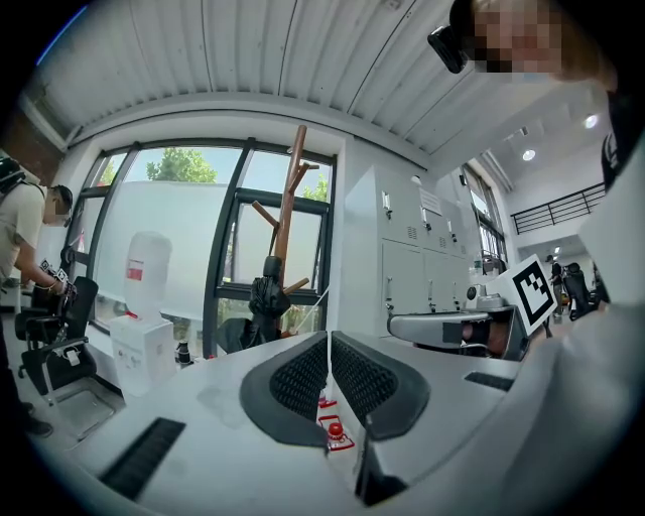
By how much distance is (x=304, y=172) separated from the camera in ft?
1.198

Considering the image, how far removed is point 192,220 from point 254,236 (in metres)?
0.577

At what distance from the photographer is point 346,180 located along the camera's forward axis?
1.197m

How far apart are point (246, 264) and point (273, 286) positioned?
43.56 inches

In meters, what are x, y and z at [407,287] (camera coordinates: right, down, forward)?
(0.403, 0.148, 0.675)

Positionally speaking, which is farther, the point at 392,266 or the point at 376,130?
the point at 376,130

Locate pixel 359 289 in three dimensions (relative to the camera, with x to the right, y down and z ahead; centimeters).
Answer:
(18.2, 17.0, 76.9)

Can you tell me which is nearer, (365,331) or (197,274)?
(365,331)

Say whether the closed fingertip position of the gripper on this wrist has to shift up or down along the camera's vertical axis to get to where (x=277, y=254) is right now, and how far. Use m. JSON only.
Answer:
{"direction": "up", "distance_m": 0.060}

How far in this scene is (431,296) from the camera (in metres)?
0.716

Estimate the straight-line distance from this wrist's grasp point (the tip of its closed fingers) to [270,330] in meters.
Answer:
0.224

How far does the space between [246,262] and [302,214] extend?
686mm

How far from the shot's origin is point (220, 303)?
1084 millimetres

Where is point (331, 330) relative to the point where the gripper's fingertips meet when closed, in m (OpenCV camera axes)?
(0.041, 0.474, 0.926)

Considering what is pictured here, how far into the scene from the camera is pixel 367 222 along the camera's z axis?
0.775m

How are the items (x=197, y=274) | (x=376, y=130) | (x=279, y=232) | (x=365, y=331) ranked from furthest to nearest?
(x=376, y=130)
(x=197, y=274)
(x=365, y=331)
(x=279, y=232)

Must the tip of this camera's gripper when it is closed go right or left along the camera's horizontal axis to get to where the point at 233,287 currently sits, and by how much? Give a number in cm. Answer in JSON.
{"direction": "left", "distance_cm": 70.7}

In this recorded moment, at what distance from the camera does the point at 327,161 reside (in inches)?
60.92

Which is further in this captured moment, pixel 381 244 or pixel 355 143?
pixel 355 143

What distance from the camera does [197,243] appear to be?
1052 mm

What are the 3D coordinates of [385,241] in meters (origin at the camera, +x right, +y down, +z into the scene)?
(0.286, -0.074, 0.680)

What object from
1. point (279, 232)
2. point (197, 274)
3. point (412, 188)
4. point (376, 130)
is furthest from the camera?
point (376, 130)

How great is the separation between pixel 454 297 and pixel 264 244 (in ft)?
4.927

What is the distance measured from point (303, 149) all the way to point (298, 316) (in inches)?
67.74

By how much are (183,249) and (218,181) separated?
69.4 cm

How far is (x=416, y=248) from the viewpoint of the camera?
735 mm

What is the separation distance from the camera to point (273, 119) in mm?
1090
